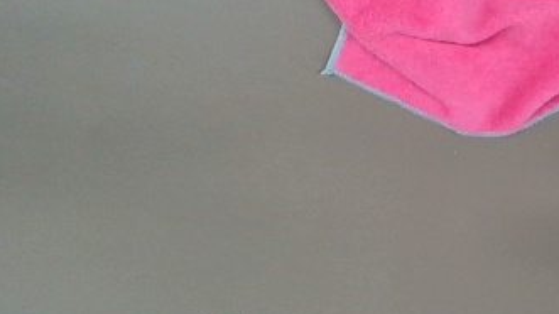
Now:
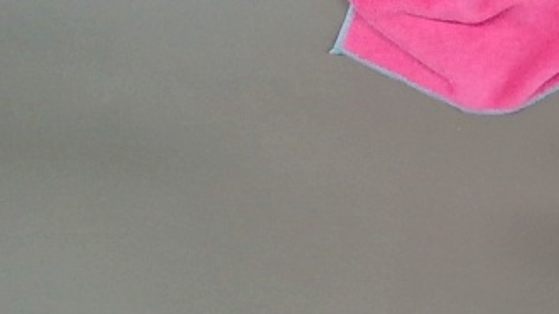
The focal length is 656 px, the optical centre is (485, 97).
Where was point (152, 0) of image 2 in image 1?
[138, 20]
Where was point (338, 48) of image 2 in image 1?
[330, 68]
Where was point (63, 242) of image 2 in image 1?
[46, 267]
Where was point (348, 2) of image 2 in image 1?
[340, 22]
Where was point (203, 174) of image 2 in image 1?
[191, 198]
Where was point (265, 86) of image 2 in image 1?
[255, 108]
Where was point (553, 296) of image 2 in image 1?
out of view
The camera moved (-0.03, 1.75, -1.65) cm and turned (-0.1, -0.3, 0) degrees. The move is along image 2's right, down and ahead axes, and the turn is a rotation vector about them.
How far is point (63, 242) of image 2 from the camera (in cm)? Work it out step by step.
In image 1: (46, 267)
Lens distortion: too large to triangulate
Estimated depth ≈ 59.7 cm
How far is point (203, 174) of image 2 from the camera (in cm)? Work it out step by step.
In image 1: (191, 198)
Lens distortion: small
Without the rotation = (191, 198) rotated by (0.1, 0.3, 0) degrees = (195, 197)
Disparity in y = 197 - 174 = 23 px
Pixels from centre = 197 - 97 = 100 px
Depth = (focal length * move down - pixels from centre * move ahead) / disparity = (656 * 1.75 - 100 * (-1.65)) / 23 = (1148 - (-165)) / 23 = 1313 / 23 = 57.1 cm
